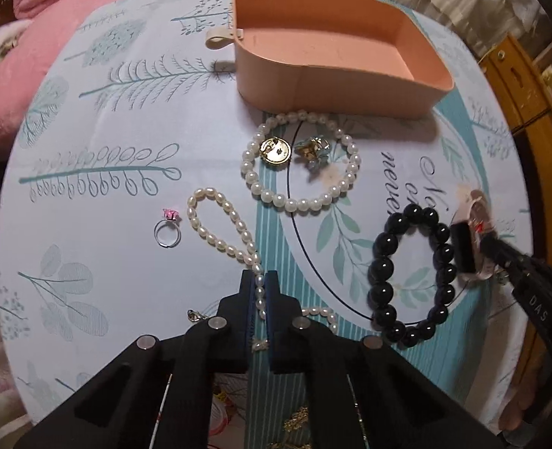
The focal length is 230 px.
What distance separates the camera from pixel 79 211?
11.9 centimetres

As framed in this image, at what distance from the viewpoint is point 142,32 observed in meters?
0.15

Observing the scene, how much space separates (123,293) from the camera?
11.5cm

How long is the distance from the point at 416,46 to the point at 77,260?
0.34m

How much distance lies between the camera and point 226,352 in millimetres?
70

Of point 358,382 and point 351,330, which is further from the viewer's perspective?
point 351,330

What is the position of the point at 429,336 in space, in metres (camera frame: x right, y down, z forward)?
(0.104, 0.076, 0.119)

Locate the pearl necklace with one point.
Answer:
(225, 236)

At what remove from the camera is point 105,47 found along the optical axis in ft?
0.48

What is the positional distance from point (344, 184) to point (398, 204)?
0.136 feet

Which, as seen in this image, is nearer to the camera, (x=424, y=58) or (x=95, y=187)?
(x=95, y=187)

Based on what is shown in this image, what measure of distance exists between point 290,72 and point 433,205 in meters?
0.13

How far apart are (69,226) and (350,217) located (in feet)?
0.62

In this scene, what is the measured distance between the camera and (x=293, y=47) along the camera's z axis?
0.16m

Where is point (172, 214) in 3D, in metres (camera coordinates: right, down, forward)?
(-0.060, -0.005, 0.125)

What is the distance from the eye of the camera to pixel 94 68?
0.14 metres

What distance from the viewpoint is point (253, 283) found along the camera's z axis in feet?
0.36
